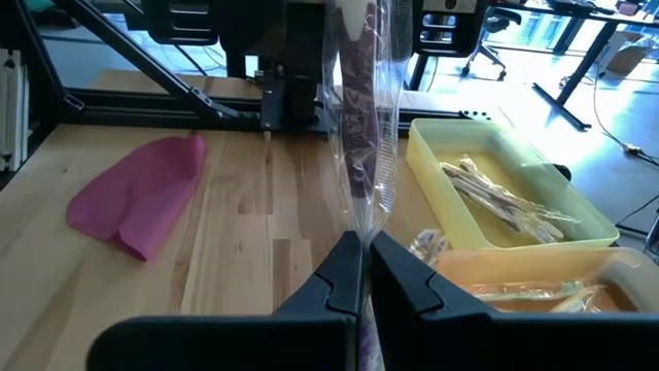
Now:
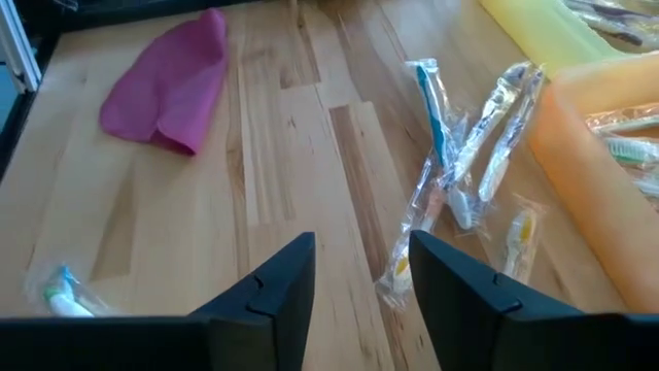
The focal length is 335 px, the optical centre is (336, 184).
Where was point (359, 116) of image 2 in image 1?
[297, 252]
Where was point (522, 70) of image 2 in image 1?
[431, 236]
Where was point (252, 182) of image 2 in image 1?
[190, 297]
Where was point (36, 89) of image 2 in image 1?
[17, 169]
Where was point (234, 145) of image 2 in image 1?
[183, 258]
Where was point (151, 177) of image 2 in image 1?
[99, 276]
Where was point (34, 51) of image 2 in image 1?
[29, 134]
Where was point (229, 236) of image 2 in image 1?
hidden
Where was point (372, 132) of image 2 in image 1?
[304, 267]
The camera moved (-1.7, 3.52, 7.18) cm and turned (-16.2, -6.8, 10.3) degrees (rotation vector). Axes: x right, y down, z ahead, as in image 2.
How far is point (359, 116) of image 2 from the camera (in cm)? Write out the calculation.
In image 1: (297, 252)
Lens distortion: small
With the camera's turn undone = (297, 252) rotated by (16.2, 6.8, -10.3) degrees = (341, 159)
Parallax in y = 159 - 116 = 43 px
Pixels from centre = 159 - 184 = -25 px
Depth = (focal length * move down - pixels from centre * move ahead) / parallax = (335 * 3.52 - (-25) * 7.18) / 43 = (1179.2 - (-179.5)) / 43 = 1358.7 / 43 = 31.6 cm
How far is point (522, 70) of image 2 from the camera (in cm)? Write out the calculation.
In image 1: (431, 236)
Lens distortion: small
With the camera's turn undone = (431, 236) rotated by (16.2, 6.8, -10.3) degrees = (476, 119)
Parallax in y = 119 - 70 = 49 px
Pixels from centre = 119 - 184 = -65 px
Depth = (focal length * move down - pixels from centre * move ahead) / parallax = (335 * 3.52 - (-65) * 7.18) / 49 = (1179.2 - (-466.7)) / 49 = 1645.9 / 49 = 33.6 cm
